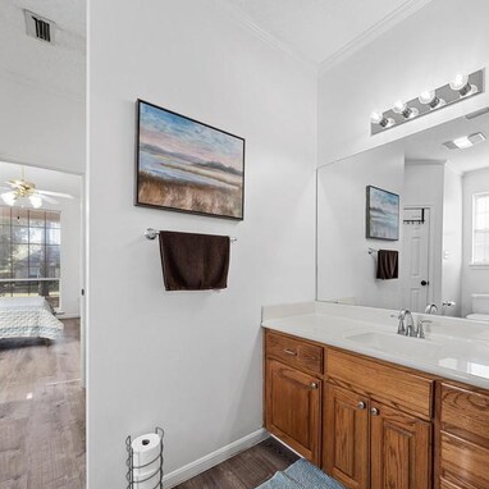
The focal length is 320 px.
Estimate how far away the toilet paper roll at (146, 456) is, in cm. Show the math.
Endpoints: (144, 434), (145, 477)
True size ≈ 20.5 cm
Size in pixels = √((145 − 144)² + (477 − 434)²) = 43 px
Distance = focal length × true size / size in pixels = 320 × 20.5 / 43 = 152.6 cm
